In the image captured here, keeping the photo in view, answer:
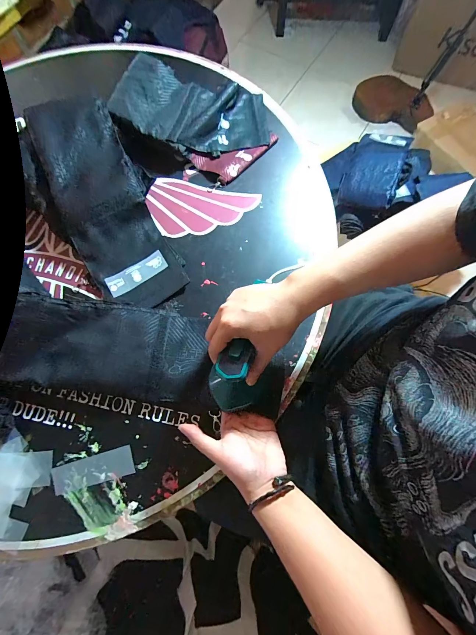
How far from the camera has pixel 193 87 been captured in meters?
0.531

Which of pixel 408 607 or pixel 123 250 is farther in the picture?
pixel 123 250

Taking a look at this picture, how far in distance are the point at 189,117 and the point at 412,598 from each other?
728mm

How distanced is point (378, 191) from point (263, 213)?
0.413 m

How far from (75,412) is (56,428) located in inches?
1.40

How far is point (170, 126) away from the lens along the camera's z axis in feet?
1.698

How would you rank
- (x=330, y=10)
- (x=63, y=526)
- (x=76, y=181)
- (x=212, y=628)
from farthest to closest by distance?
1. (x=330, y=10)
2. (x=212, y=628)
3. (x=76, y=181)
4. (x=63, y=526)

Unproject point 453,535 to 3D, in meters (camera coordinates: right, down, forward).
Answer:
(0.166, 0.168, 0.213)

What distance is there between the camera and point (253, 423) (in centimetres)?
38.9

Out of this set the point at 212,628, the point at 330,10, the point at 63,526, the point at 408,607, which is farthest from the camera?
the point at 330,10

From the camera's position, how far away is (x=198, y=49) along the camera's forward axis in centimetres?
114.7

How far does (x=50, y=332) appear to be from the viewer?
1.378ft

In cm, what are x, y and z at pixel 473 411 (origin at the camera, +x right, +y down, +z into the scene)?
(20.3, 8.1, 23.8)

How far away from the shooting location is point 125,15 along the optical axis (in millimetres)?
959

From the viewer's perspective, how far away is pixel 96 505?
1.287ft

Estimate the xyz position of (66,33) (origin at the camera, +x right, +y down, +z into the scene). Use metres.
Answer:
(-0.586, -0.971, 0.947)

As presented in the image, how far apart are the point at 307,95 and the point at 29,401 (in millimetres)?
1496

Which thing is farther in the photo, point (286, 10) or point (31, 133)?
point (286, 10)

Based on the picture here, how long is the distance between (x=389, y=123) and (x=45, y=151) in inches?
52.06

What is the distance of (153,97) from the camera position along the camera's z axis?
0.528 meters

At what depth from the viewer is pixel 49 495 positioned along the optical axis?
15.72 inches

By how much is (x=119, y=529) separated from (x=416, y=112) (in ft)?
5.460

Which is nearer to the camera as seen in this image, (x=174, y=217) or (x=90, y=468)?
(x=90, y=468)
